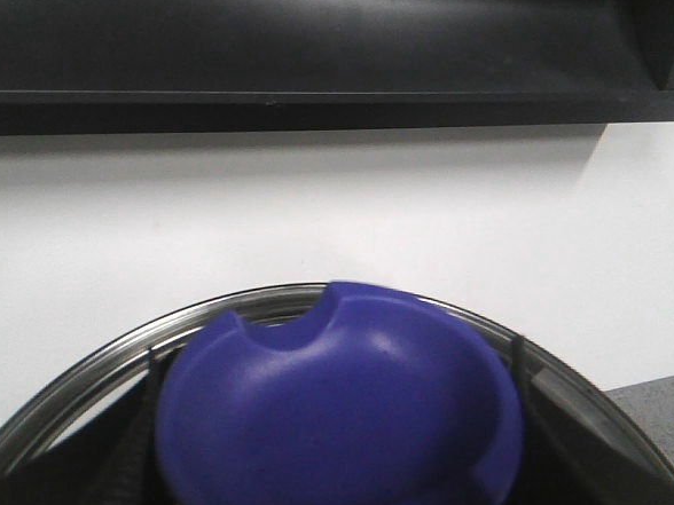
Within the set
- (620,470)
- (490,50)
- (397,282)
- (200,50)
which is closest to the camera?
(620,470)

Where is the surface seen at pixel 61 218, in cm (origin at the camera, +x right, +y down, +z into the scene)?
(-17.5, -2.2, 36.0)

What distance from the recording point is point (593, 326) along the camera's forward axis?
1.849ft

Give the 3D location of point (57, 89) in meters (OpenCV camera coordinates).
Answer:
(-0.139, -0.081, 0.280)

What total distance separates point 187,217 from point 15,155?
0.11 meters

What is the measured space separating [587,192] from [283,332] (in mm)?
466

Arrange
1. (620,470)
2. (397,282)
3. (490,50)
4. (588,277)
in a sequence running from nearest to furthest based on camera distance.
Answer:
1. (620,470)
2. (490,50)
3. (397,282)
4. (588,277)

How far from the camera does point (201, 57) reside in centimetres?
30.7

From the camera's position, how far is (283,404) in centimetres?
9.0

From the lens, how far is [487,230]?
1.573ft

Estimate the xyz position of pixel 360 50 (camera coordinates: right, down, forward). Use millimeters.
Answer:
(15, -125, 343)

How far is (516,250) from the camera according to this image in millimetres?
497

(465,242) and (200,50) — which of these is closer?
(200,50)

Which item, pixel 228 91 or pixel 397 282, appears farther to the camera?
pixel 397 282

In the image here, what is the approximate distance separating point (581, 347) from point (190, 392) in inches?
21.99

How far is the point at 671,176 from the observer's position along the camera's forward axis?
51.8 cm

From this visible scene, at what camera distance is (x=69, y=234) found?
1.197 ft

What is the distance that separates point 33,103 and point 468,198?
0.32 meters

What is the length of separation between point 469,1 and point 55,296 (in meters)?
0.34

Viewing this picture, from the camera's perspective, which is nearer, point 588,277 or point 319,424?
point 319,424

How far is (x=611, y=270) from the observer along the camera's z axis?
540 millimetres

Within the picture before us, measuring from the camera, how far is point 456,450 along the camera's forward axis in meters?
0.09

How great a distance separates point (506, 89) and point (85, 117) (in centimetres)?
26.2
